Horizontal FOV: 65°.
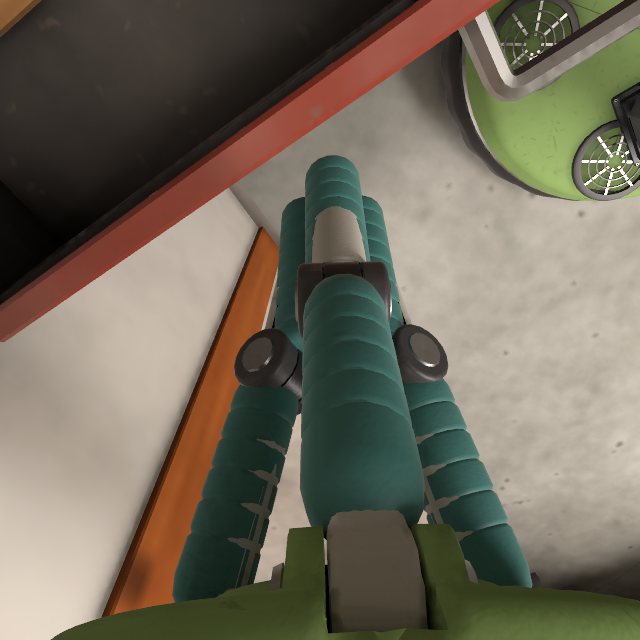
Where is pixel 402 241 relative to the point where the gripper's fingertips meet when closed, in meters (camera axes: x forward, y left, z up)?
(1.067, -0.193, 0.163)

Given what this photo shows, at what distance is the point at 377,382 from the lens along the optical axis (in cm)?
6.1

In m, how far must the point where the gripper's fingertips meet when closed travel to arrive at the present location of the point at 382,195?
1.055

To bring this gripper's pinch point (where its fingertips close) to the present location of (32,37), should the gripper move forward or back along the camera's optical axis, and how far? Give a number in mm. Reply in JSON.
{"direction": "forward", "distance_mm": 111}

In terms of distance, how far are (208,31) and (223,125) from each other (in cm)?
4.2

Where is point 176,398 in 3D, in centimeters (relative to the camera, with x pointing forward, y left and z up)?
(62.7, 18.0, -9.8)

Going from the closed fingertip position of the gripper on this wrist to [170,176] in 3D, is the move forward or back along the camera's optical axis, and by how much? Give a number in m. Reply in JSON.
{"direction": "forward", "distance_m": 0.071}

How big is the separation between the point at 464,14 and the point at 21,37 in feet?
0.683

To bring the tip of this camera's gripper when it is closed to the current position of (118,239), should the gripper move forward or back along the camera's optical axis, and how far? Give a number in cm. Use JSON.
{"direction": "forward", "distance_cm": 7.6}

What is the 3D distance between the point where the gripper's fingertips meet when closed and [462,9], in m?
0.091

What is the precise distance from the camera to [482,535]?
0.086m

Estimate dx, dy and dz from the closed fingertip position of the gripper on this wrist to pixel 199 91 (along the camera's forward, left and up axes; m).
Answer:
(0.120, 0.063, 0.089)

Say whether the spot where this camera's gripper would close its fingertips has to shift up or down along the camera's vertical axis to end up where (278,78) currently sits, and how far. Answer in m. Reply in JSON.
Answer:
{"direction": "up", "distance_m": 0.094}

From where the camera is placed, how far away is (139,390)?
0.576 metres

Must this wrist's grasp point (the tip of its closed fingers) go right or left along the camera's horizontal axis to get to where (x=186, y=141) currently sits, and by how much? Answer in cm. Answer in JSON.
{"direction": "left", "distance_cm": 7.3}

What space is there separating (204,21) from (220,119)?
4.3cm

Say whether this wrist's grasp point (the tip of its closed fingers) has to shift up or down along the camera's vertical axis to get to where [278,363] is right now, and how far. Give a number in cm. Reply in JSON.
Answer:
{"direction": "down", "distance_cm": 3.3}

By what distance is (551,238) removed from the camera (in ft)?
3.868

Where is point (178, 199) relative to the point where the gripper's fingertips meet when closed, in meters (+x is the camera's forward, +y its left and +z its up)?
(0.066, 0.059, 0.023)

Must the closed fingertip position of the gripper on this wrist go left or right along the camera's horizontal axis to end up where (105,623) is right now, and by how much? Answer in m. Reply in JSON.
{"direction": "left", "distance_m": 0.022}
